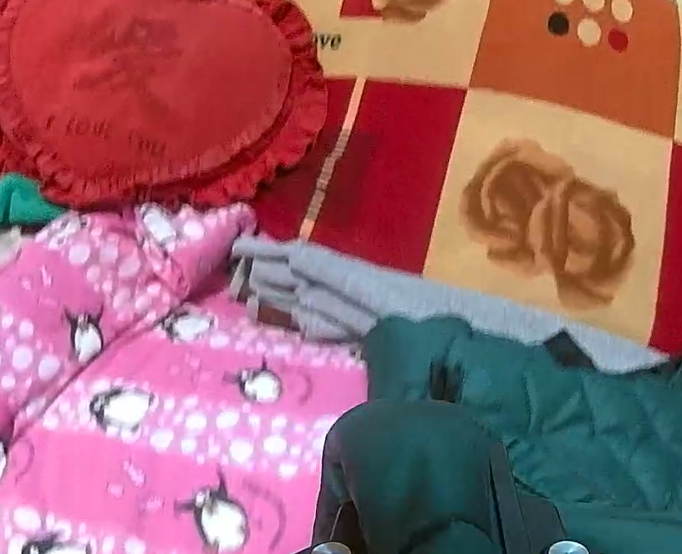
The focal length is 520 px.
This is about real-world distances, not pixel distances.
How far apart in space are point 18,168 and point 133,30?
18.9cm

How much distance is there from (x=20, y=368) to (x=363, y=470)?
0.346 meters

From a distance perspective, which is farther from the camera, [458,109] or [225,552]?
[458,109]

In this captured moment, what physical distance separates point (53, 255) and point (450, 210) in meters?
0.402

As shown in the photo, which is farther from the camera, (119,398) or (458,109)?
(458,109)

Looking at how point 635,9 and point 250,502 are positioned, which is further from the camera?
point 635,9

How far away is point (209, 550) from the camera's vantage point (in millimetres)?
251

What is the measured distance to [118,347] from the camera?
42.4cm

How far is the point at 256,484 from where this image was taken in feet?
0.982

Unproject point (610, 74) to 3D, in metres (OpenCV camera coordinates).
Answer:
(0.309, -0.255, 0.525)

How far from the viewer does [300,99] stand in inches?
24.30

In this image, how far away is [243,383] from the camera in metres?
0.399

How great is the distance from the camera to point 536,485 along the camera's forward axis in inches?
9.48

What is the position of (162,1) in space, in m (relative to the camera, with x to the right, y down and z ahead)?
(-0.219, -0.318, 0.510)

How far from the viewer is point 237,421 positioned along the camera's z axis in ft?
1.170

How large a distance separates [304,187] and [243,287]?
0.134 metres

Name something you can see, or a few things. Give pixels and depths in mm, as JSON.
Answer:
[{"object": "red heart cushion", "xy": [141, 73], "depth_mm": 491}, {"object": "green jacket", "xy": [659, 441], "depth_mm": 265}, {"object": "rose blanket", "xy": [559, 124], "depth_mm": 535}, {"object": "pink penguin quilt", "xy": [58, 424], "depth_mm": 327}]

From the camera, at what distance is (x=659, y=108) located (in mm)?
513
